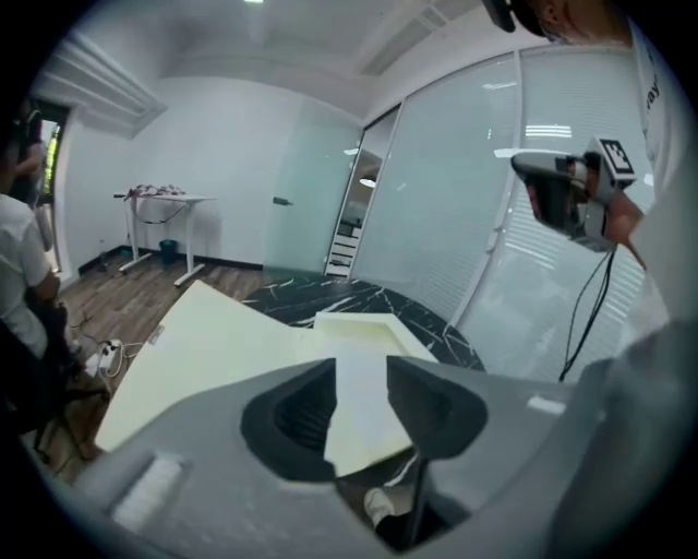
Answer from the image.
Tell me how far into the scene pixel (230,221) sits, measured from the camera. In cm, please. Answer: Roughly 163.5 centimeters.
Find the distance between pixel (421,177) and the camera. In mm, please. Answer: It's 872 millimeters away.
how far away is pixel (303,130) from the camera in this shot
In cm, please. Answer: That's 143.9 centimeters.
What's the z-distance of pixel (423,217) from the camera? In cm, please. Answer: Roughly 84.9 centimeters from the viewpoint.
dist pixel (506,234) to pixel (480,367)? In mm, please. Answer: ~480 millimeters
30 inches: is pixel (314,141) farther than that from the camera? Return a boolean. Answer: True
